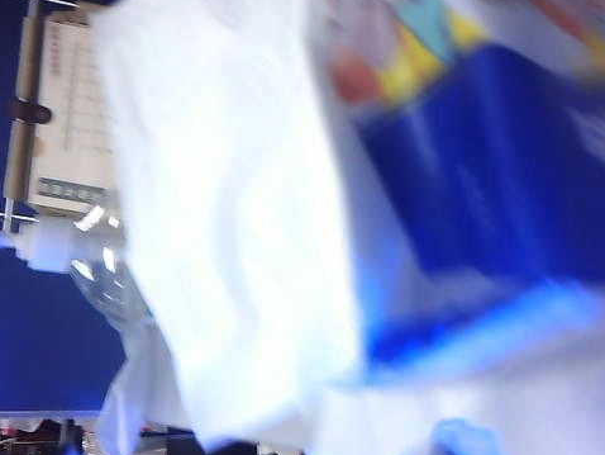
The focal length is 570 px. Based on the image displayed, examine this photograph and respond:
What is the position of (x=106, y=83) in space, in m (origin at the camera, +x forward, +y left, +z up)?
(0.204, 0.069, 0.051)

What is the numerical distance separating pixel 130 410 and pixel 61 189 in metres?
0.230

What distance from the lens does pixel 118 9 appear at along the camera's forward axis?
20.3 cm

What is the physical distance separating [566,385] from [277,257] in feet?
0.259

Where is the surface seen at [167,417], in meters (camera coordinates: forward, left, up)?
(0.511, 0.119, -0.167)

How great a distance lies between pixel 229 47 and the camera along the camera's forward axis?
0.530 feet

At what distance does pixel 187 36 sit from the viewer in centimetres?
17.6

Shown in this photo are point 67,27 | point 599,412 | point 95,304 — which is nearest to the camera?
point 599,412

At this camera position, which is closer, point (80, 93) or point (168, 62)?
point (168, 62)

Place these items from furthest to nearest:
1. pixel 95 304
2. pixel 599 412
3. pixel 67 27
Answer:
pixel 67 27, pixel 95 304, pixel 599 412

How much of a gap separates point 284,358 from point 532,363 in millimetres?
66

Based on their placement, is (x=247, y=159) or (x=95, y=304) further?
(x=95, y=304)

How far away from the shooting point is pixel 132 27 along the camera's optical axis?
0.645ft

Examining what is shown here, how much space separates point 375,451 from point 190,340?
94 millimetres

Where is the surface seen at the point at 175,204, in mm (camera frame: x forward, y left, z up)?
(173, 38, 7)

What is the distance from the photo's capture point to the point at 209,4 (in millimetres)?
170

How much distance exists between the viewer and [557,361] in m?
0.147

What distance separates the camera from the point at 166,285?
174mm

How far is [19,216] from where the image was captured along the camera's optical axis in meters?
0.529

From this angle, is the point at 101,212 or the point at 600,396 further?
the point at 101,212

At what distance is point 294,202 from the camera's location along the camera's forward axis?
142mm

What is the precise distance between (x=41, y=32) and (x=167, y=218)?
41.4 cm
